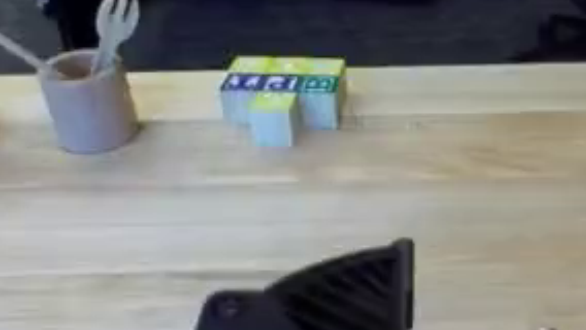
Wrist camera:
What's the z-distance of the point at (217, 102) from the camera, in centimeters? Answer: The camera is separated from the point at (217, 102) by 63.7 cm.
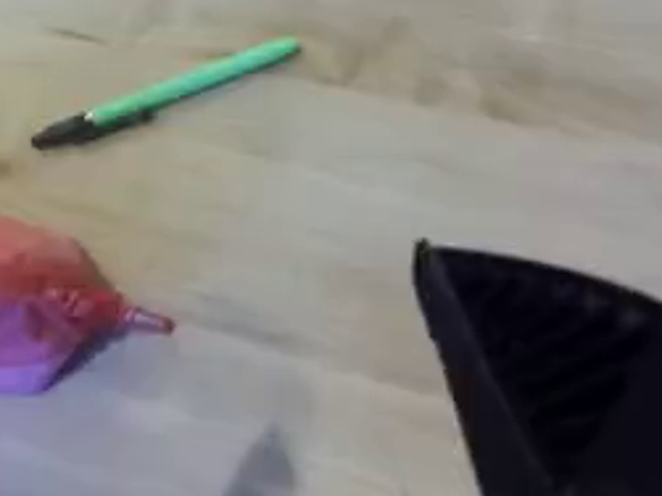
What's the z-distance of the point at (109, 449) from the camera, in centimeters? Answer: The camera is separated from the point at (109, 449) by 43.5 cm.
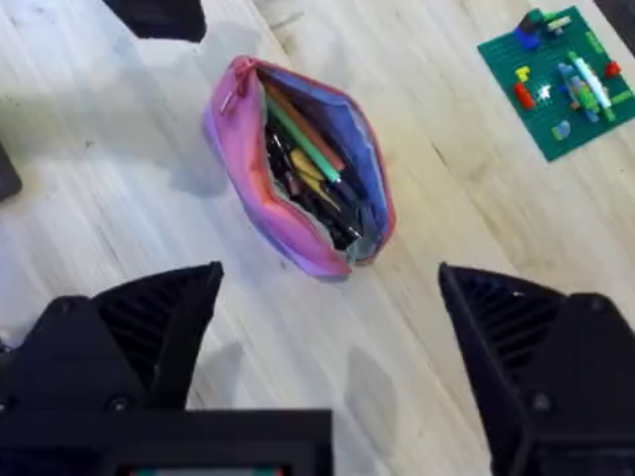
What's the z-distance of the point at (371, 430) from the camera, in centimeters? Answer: The camera is separated from the point at (371, 430) by 45.0 cm.
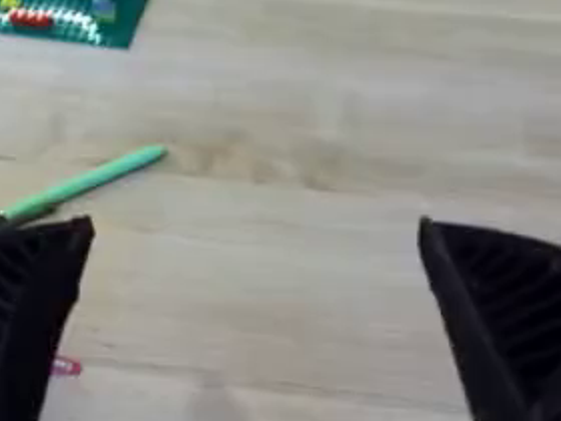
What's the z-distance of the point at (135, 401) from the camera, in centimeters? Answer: The camera is separated from the point at (135, 401) by 41.0 cm.
